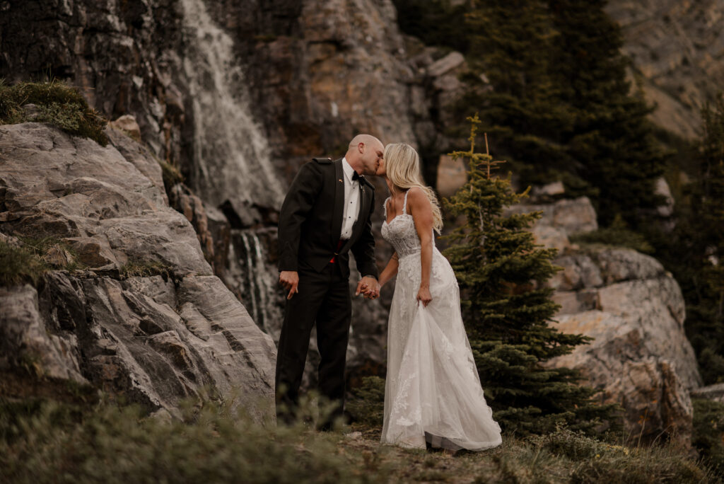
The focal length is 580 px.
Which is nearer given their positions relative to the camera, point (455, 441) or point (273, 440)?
point (273, 440)

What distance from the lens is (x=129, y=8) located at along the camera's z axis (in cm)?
1416

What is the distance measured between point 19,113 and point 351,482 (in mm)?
6861

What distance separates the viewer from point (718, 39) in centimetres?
4309

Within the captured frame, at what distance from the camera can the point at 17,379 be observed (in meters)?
3.86

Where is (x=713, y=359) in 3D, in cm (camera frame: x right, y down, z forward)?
(1076, 360, 1786)

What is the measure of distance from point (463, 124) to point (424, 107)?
251 cm

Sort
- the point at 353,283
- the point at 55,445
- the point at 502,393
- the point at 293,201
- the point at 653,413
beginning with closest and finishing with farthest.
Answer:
1. the point at 55,445
2. the point at 293,201
3. the point at 502,393
4. the point at 653,413
5. the point at 353,283

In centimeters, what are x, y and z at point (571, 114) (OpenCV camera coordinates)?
(818, -495, 2278)

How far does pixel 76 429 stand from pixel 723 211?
23.5 meters

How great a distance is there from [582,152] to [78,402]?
23.5 meters

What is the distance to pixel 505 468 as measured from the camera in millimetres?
4285

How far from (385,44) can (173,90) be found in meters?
9.27

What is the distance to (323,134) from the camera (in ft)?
69.8

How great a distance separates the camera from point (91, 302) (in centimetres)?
511

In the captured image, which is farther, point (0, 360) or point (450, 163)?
point (450, 163)

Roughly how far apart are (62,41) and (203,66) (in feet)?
31.6

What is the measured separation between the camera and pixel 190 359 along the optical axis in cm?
524

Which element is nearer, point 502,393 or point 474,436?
point 474,436

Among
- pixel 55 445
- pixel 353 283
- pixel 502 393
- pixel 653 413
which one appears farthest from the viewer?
pixel 353 283

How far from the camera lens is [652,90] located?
129 feet

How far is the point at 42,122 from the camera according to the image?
7.49 meters

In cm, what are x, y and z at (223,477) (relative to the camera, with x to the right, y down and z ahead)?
(-72, 122, 302)
